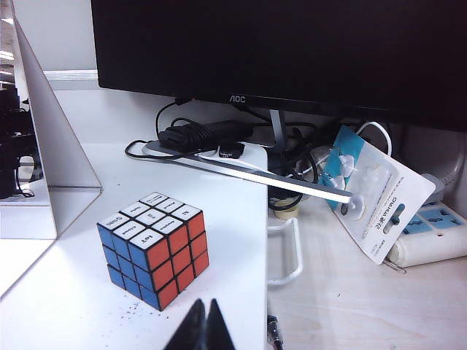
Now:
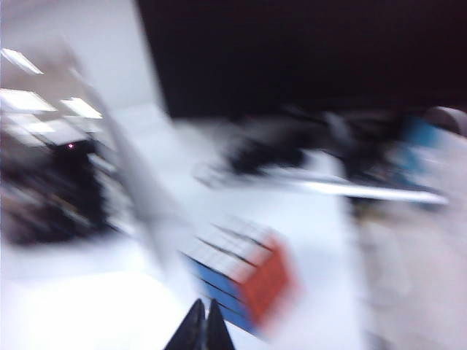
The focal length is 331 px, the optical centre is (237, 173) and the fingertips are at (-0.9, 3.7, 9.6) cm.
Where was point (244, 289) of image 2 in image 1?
[154, 262]
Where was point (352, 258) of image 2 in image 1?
[265, 244]
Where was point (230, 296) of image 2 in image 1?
[139, 268]
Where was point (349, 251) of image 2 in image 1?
[263, 237]
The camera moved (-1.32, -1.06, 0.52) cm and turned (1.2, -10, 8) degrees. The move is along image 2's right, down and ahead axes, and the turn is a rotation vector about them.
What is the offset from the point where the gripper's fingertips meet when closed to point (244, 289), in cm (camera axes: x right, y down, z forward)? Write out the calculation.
In image 1: (154, 262)
Lens distortion: small
Corrected for the turn = (154, 262) rotated by (-1.2, 10, -8) degrees = (226, 274)
Disparity in x = 226 - 244 = -18 px
Pixels from centre = 226 - 237 = -11 px
Depth = (focal length * move right - pixels from centre * move ahead) / disparity = (331 * (-1.32) - (-11) * 0.52) / (-18) = (-436.92 - (-5.72)) / (-18) = -431.2 / (-18) = 24.0 cm
Right of the camera = (x - centre x) * depth / focal length = (244 - 237) * 24.0 / 331 = 0.5 cm
Down from the camera = (y - centre y) * depth / focal length = (289 - 173) * 24.0 / 331 = 8.4 cm
Offset = (right, down, depth) - fingertips = (0.5, 8.4, 24.0) - (-0.9, 3.7, 9.6) = (1.4, 4.7, 14.4) cm
Would the fingertips close on that exact spot? no
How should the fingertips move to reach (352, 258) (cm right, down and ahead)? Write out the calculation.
In image 1: (265, 244)
Lens distortion: small, but the point shifts too little to triangulate reliably
Depth ~ 29.5 cm
Right of the camera ~ 10.1 cm
Down from the camera ~ 7.5 cm
Offset = (right, down, depth) - fingertips = (10.1, 7.5, 29.5) - (-0.9, 3.7, 9.6) = (11.0, 3.8, 19.9) cm
Would the fingertips close on that exact spot? no
